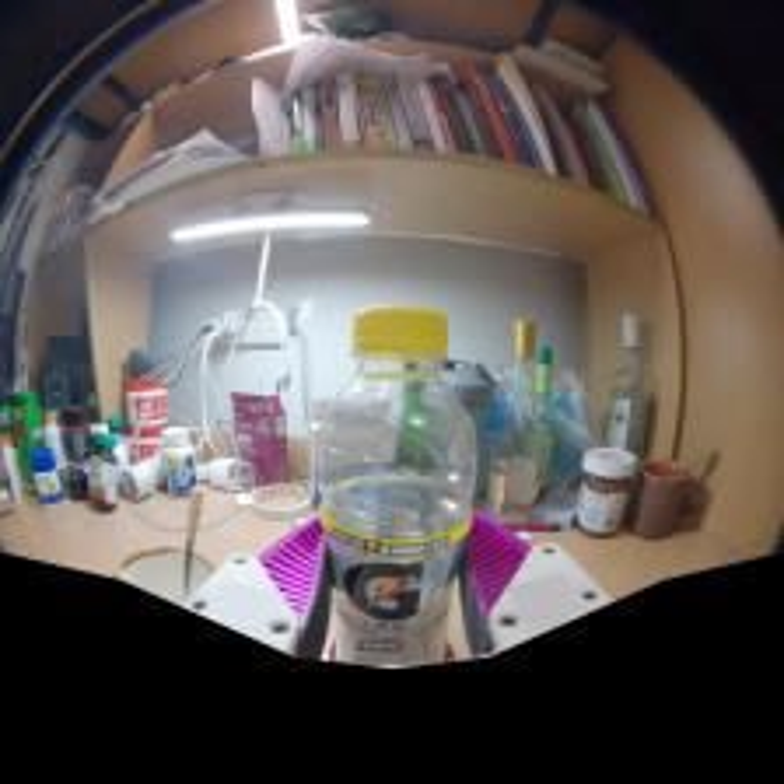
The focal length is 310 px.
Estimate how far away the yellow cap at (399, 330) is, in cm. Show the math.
Real size ~ 1.6 cm
Endpoints: (399, 306), (399, 358)
Apparent size = 358 - 306 = 52 px
Distance = focal length * real size / apparent size = 310 * 1.6 / 52 = 9.5 cm
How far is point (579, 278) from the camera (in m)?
0.672
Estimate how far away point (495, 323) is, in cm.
67.7
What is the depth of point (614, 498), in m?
0.306
